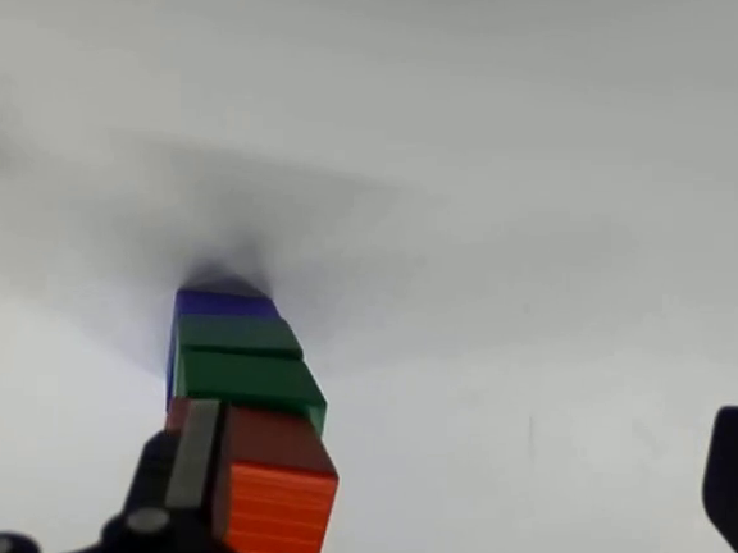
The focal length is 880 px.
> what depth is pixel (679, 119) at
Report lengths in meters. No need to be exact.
Maybe 0.48m.
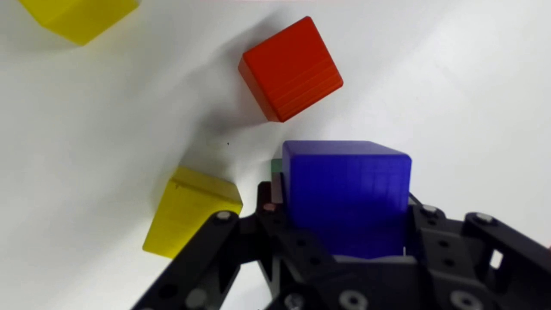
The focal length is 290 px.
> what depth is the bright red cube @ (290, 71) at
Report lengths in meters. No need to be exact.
Maybe 0.18m.
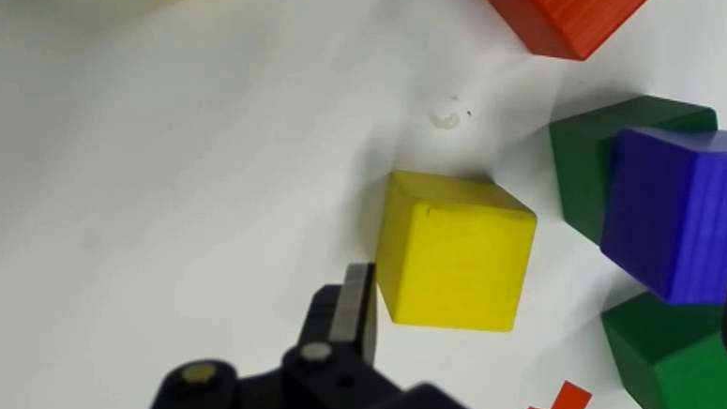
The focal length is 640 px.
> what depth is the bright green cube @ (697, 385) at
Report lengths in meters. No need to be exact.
Maybe 0.27m.
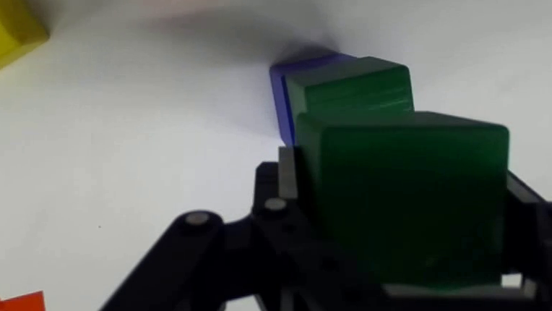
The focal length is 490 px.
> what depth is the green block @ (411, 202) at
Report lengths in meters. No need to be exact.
Maybe 0.13m.
